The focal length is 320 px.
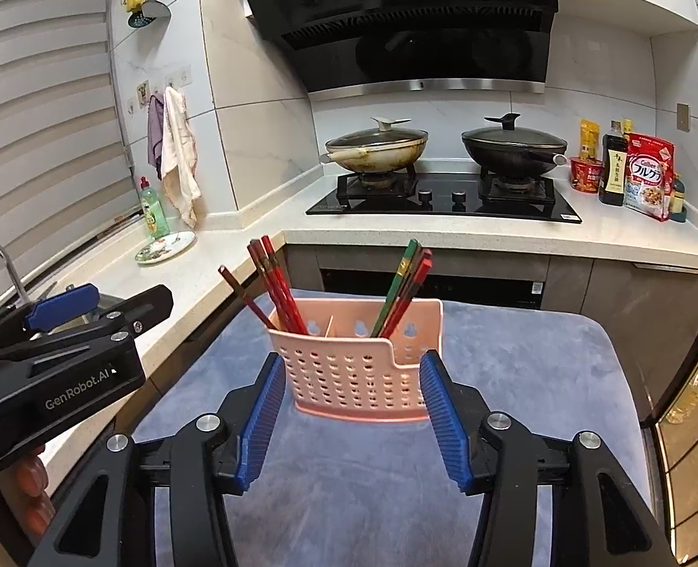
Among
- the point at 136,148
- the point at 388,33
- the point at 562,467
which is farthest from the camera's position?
the point at 136,148

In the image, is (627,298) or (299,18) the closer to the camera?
(627,298)

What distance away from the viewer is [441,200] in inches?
33.96

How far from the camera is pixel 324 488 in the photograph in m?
0.308

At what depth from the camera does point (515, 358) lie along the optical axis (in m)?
0.430

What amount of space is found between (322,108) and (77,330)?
4.334 ft

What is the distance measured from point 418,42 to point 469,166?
0.500 m

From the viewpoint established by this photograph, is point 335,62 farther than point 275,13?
Yes

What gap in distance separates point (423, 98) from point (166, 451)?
4.147ft

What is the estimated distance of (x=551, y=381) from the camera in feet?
1.238

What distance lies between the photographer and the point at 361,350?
0.314m

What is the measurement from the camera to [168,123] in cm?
73.9

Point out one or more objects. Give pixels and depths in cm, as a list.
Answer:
- chopsticks (277,290): 36.2 cm

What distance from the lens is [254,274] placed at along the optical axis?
746 millimetres

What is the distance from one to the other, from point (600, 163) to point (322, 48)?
1037mm

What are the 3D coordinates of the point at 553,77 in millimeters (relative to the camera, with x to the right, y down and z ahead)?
(742, -746, 814)

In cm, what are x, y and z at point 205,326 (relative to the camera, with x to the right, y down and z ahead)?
(-28.8, 8.6, 59.9)

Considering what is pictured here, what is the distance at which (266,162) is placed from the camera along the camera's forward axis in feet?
3.176
